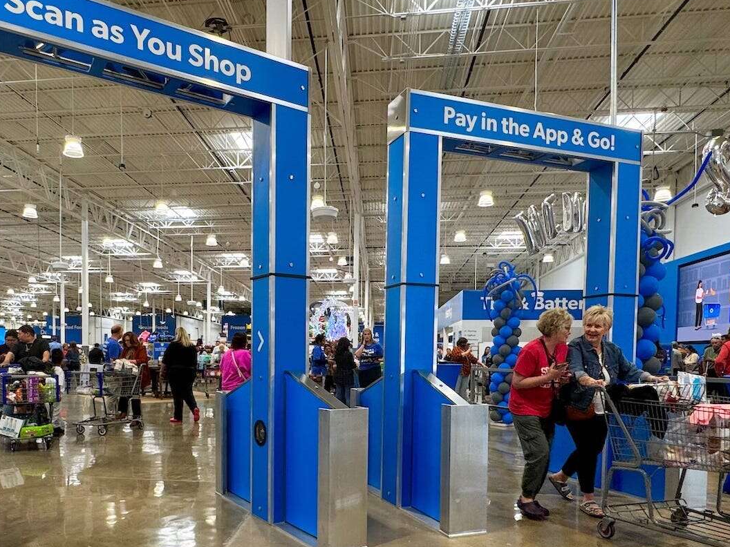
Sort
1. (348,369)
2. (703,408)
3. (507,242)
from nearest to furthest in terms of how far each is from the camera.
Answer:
(703,408) < (348,369) < (507,242)

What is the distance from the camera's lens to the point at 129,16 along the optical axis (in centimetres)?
354

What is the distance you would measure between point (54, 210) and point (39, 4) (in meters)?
20.8

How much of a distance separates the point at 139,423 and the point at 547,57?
362 inches

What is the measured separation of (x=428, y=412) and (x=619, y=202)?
2571mm

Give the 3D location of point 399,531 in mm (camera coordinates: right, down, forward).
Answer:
(238, 1750, 3735)

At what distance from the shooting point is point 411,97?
170 inches

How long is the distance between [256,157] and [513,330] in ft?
21.2

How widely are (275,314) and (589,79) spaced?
927cm

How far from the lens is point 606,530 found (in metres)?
3.47

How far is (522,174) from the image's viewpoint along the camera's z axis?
1647cm

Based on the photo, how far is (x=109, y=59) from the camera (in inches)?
137

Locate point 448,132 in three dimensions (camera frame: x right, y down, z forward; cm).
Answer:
(67, -110, 441)

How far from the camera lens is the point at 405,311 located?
4257 mm

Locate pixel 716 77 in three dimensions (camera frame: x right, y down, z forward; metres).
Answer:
(6.61, -3.69, 10.09)

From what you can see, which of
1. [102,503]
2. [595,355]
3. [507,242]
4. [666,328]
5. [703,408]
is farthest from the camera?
[507,242]

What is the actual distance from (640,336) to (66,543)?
5.35 meters

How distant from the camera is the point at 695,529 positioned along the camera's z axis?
3380 mm

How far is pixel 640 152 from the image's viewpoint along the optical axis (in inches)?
195

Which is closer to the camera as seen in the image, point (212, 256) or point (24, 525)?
point (24, 525)

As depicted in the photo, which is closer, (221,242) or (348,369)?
(348,369)

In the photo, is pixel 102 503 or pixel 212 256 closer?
pixel 102 503

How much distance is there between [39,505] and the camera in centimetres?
467
